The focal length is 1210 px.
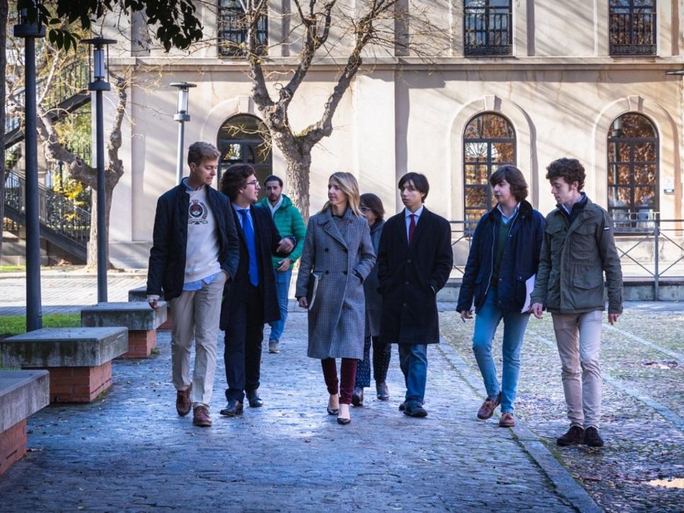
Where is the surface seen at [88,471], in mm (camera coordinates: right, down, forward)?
(-1386, 1178, 6649)

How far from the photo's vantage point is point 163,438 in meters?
7.69

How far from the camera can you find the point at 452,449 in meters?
7.46

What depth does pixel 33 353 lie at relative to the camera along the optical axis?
899 centimetres

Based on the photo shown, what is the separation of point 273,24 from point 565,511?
80.2ft

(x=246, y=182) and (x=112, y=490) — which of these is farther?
(x=246, y=182)

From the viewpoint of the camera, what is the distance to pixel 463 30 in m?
29.3

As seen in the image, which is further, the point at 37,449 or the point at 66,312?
the point at 66,312

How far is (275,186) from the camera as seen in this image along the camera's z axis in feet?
39.9

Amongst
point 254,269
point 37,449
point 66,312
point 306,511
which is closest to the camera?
point 306,511

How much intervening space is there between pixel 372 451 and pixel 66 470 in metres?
1.81

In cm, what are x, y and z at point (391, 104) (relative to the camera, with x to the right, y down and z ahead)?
(119, -365, 2890)

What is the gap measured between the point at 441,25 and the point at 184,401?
2197 cm

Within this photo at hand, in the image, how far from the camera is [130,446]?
741 centimetres

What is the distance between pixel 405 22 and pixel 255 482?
23596 mm

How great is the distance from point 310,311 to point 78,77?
77.3 feet

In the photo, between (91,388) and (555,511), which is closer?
(555,511)

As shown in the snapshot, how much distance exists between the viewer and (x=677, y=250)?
27971 mm

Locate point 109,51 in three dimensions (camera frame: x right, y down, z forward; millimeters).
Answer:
(-5578, -4935, 29192)

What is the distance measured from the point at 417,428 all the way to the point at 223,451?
59.8 inches

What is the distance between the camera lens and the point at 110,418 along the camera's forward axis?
8445 millimetres

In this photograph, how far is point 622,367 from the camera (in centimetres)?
1174

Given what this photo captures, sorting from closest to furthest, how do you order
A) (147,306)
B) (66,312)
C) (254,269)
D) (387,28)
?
(254,269) → (147,306) → (66,312) → (387,28)
